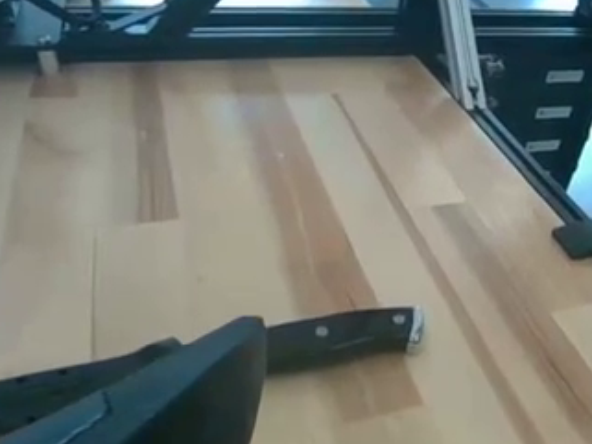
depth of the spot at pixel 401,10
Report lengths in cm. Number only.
54.4
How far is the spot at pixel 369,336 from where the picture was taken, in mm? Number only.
270
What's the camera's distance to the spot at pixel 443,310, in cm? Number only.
29.9
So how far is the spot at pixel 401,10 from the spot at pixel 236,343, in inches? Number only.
20.0
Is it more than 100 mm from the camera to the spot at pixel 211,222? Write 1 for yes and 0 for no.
1
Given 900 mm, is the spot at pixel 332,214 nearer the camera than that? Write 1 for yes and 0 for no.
1
